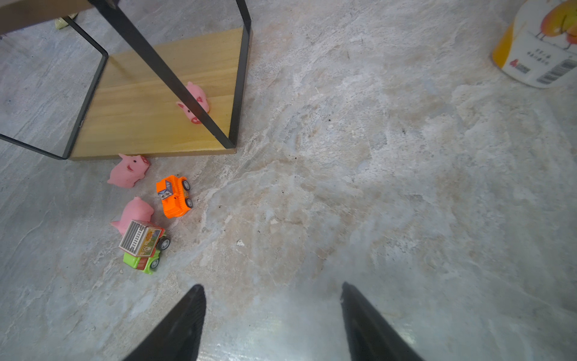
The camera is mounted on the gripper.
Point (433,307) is 0mm above the tabletop.
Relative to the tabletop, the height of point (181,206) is 15mm.
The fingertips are 111mm off the tabletop.
